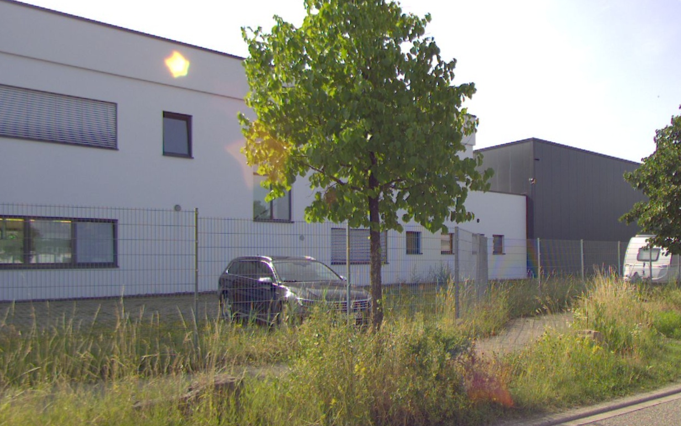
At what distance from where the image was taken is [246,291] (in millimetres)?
8372

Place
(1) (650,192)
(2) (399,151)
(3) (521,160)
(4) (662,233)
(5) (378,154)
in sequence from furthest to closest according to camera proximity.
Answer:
(3) (521,160), (1) (650,192), (4) (662,233), (5) (378,154), (2) (399,151)

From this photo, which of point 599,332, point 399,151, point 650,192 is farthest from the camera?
point 650,192

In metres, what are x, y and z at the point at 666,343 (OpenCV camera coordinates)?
(5.51, 2.10, 8.62)

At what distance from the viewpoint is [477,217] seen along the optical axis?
3047 cm

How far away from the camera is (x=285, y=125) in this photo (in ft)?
16.7

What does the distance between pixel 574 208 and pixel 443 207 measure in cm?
3338

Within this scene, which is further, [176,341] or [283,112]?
[176,341]

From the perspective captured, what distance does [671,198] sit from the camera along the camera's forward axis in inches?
570

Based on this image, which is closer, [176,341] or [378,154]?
[378,154]

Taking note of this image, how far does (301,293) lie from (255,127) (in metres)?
4.50

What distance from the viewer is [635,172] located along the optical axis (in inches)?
613

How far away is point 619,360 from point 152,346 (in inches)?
255

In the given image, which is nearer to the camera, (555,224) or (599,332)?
(599,332)

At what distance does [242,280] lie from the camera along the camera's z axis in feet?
27.4

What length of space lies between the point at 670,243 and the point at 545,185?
19.5 m

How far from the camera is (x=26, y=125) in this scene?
18.4m

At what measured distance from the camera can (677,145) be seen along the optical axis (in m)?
14.5

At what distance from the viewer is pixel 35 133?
18501 millimetres

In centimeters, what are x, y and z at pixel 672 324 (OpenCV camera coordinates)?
(754, 240, 1157)

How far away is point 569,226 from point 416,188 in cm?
3269

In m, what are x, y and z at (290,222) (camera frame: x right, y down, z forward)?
(-2.10, 0.43, 23.43)

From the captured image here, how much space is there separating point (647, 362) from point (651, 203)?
931cm
